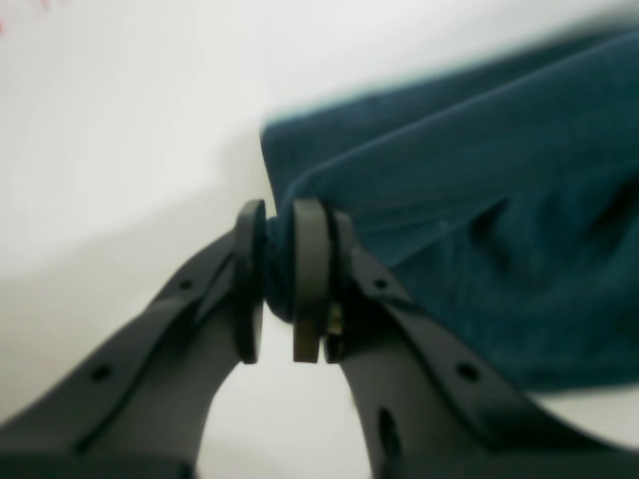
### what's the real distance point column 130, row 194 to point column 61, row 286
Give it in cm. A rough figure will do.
9 cm

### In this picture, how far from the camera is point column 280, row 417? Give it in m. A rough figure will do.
0.21 m

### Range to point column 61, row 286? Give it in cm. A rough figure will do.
23 cm

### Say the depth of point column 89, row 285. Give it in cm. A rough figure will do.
22 cm

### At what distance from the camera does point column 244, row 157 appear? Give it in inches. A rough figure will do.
7 in

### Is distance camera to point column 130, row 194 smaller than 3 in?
no

